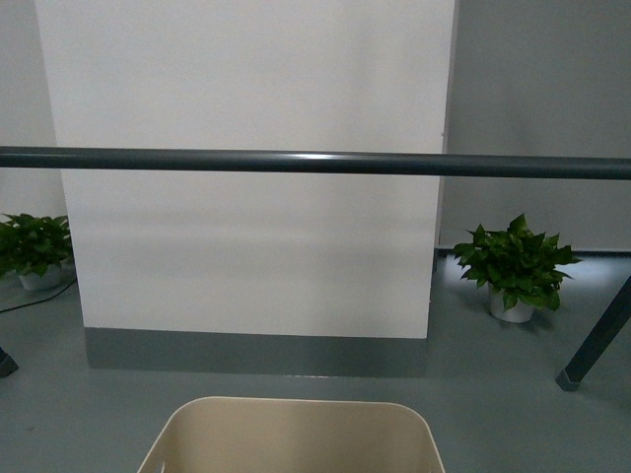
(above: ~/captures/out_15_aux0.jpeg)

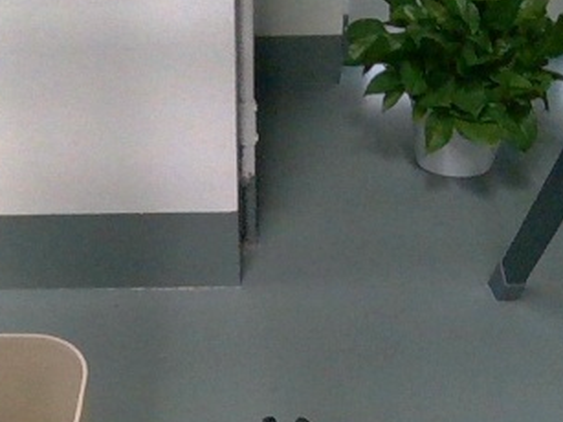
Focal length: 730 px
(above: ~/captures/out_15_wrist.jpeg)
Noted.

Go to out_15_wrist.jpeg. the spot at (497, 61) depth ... 131.4 cm
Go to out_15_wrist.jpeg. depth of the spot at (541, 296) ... 105.4 cm
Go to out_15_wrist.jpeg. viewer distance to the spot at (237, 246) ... 101.7 cm
